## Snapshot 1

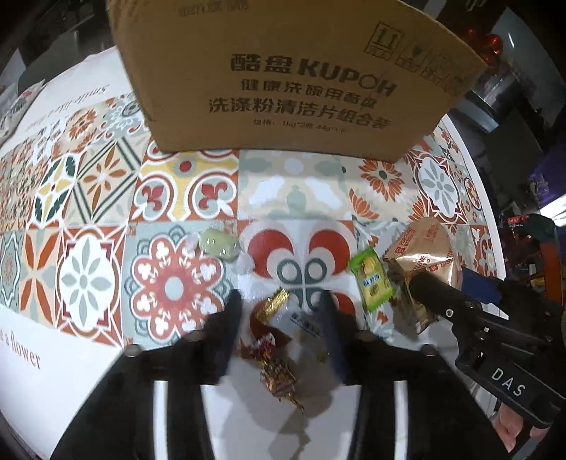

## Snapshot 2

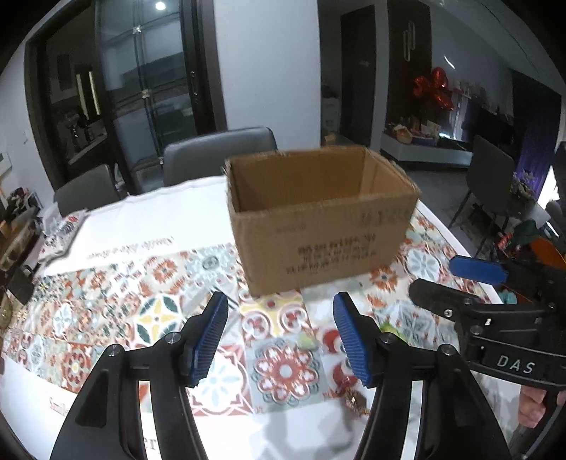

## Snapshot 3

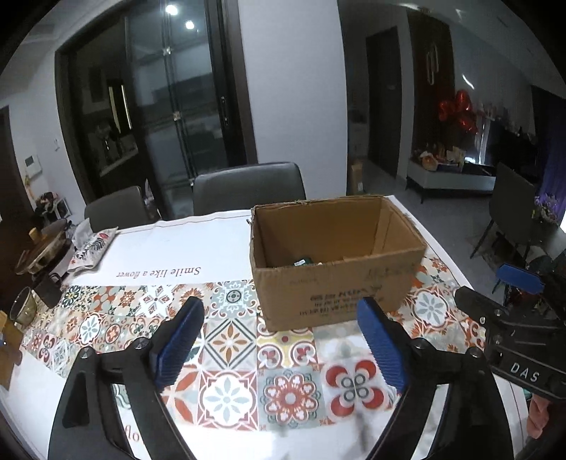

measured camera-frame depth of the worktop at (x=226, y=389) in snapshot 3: 25.6 centimetres.
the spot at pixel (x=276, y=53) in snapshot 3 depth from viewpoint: 89.9 centimetres.
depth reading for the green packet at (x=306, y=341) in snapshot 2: 24.6 centimetres.
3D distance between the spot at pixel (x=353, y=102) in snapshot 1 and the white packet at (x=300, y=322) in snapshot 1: 15.6 centimetres.
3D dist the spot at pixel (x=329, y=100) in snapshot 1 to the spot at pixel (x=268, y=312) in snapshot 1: 14.6 centimetres.
